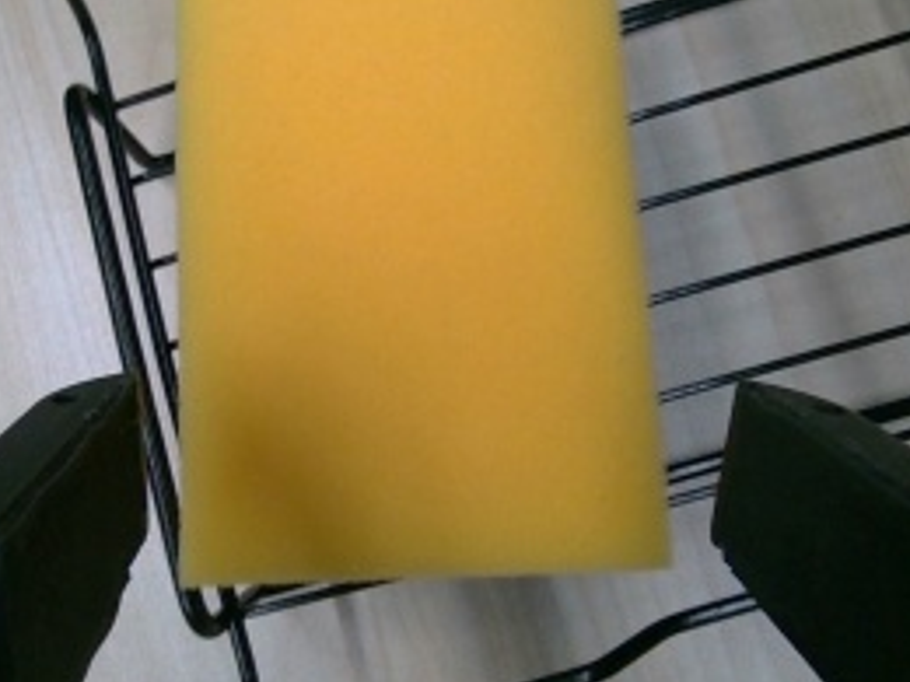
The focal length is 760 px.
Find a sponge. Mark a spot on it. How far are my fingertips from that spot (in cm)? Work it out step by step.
Where the fingertips would meet: pixel (415, 418), depth ≈ 11.2 cm
Sponge: pixel (411, 239), depth ≈ 11.0 cm
Ahead = object depth - fingertip depth = 11.0 - 11.2 = -0.2 cm
Right of the fingertips ≈ -0.1 cm
Down from the fingertips ≈ -2.6 cm
Straight-line distance = sqrt(ahead^2 + right^2 + down^2) = sqrt((-0.2)^2 + (-0.1)^2 + (-2.6)^2) = 2.6 cm
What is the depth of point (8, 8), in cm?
19.7
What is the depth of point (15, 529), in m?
0.064
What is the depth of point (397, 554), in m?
0.104
